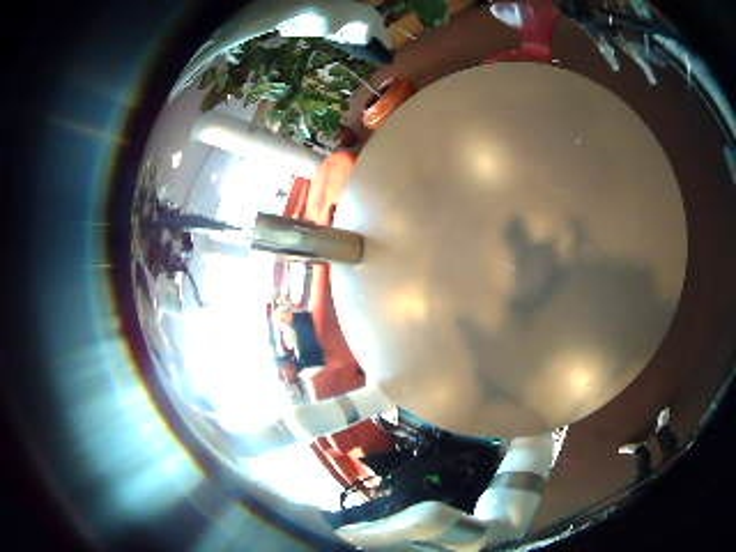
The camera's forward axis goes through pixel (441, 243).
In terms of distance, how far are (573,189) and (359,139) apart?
3.10 metres

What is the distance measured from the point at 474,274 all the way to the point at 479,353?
12.6 cm

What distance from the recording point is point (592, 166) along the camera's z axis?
0.18 metres

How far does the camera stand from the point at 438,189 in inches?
13.09

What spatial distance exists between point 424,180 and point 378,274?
9.52 inches

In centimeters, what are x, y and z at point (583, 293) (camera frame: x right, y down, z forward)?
(18.1, 6.4, 17.7)

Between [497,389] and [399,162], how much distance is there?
0.53 meters

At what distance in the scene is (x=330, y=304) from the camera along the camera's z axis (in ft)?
2.96

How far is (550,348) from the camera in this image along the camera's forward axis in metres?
0.18

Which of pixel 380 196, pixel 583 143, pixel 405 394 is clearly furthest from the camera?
pixel 380 196

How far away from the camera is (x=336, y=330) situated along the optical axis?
0.93 m

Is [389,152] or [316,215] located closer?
[389,152]

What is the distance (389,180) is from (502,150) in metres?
0.29

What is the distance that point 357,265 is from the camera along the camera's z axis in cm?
44.8

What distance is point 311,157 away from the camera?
2102 millimetres

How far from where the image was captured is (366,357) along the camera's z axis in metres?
0.38

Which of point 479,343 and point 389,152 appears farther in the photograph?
point 389,152

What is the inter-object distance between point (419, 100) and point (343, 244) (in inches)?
19.07

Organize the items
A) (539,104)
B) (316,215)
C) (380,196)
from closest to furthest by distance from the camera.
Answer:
(539,104) < (380,196) < (316,215)

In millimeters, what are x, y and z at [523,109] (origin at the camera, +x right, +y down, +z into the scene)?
(154, -254, 254)

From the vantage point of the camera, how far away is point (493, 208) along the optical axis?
265 mm

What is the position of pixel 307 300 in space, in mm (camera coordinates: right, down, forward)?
(-1537, 649, 1588)

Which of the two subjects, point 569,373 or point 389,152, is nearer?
point 569,373
